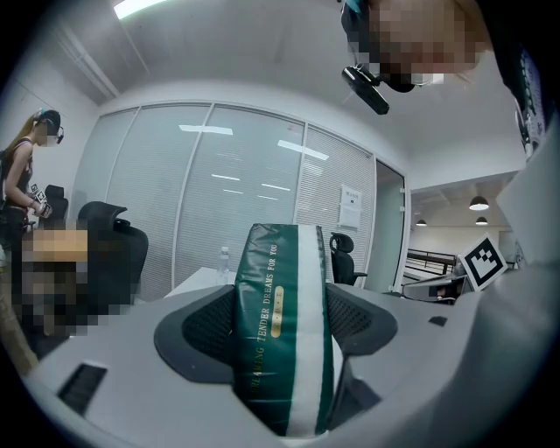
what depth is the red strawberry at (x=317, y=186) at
No red strawberry visible

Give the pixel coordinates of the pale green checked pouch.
Pale green checked pouch not visible

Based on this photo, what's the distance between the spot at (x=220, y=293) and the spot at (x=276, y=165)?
About 1.34m

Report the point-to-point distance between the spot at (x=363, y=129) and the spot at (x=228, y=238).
About 2.41m

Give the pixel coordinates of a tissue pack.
(x=282, y=337)

